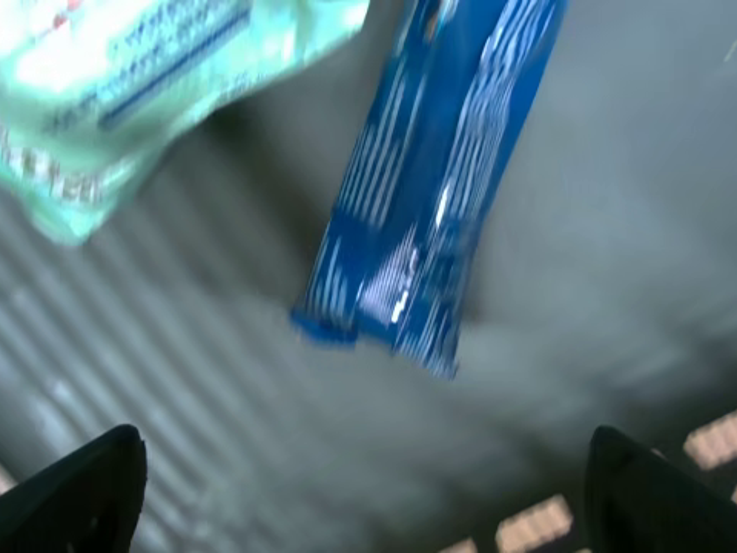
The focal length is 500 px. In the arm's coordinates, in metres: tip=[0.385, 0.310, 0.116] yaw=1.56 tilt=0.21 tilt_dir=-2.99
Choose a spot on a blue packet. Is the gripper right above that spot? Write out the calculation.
Blue packet: pixel (462, 77)
Where the gripper would land: (362, 333)
Offset right in the picture ≈ 0.026 m
Offset up in the picture ≈ 0.075 m
Picture right, in the arm's axes = (cos(yaw), sin(yaw)) = (cos(1.56), sin(1.56)) = (0.011, 1.000)
Picture up, in the arm's axes = (-sin(yaw), cos(yaw)) = (-1.000, 0.011)
Move = offset right · picture right + offset up · picture up = 0.026 · (0.011, 1.000) + 0.075 · (-1.000, 0.011) = (-0.075, 0.027) m
Goal = tip + move = (0.385, 0.310) + (-0.075, 0.027) = (0.310, 0.337) m
Length of the move = √((-0.075)² + 0.027²) = 0.080 m
Lined up (within 0.02 m)? 0.080 ≥ 0.02, so no
